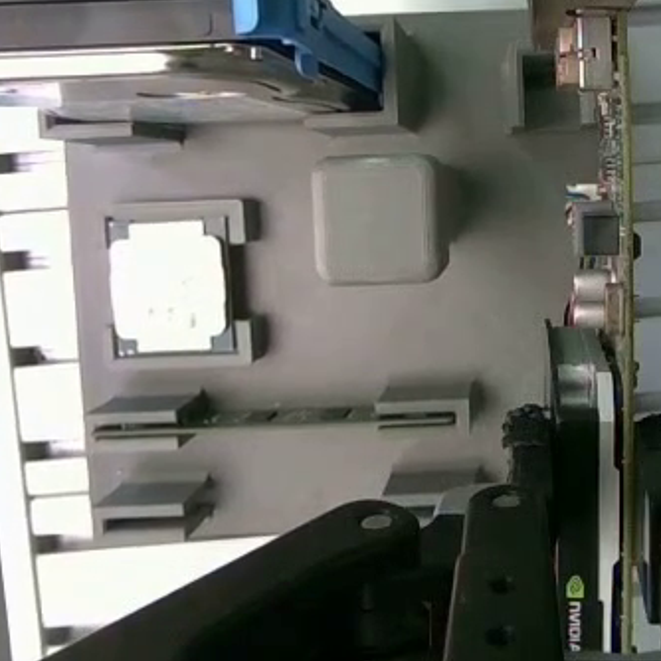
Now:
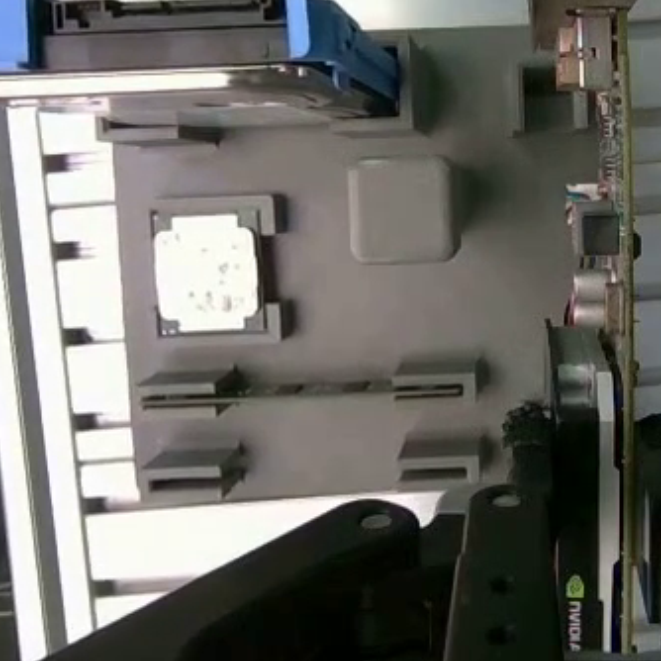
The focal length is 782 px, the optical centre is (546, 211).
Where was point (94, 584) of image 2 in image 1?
[46, 631]
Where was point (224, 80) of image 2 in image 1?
[163, 62]
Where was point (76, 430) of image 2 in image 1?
[25, 460]
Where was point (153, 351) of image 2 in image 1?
[109, 374]
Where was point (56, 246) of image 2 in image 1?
[3, 255]
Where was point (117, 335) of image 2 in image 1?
[71, 355]
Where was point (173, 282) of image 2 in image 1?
[130, 296]
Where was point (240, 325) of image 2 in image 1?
[206, 345]
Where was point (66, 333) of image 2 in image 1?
[15, 352]
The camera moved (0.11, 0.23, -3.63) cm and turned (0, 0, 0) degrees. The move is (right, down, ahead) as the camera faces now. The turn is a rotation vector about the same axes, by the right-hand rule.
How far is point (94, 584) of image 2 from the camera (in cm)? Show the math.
In image 1: (46, 631)
Lens distortion: too large to triangulate
Estimated depth ~ 36.5 cm
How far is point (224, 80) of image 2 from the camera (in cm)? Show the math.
In image 1: (163, 62)
Lens distortion: small
Corrected for the turn = (163, 62) rotated by (0, 0, 0) degrees = (163, 62)
Shift in x = 163 - 224 = -61 px
Pixels from centre = 163 - 546 = -383 px
Depth = (focal length * move right - pixels from centre * move ahead) / shift = (782 * 0.11 - (-383) * (-3.63)) / (-61) = (86.02 - 1390.29) / (-61) = -1304.27 / (-61) = 21.4 cm
